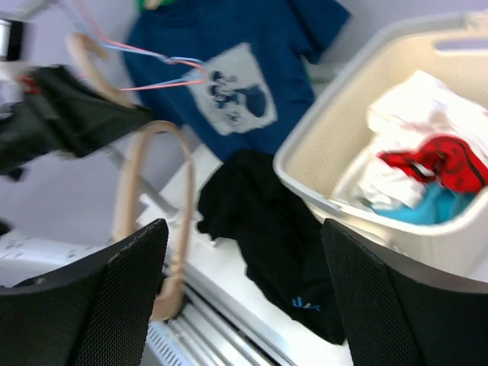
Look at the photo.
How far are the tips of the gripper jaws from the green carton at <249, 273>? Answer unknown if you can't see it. unknown
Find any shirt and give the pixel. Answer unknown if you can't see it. <274, 229>
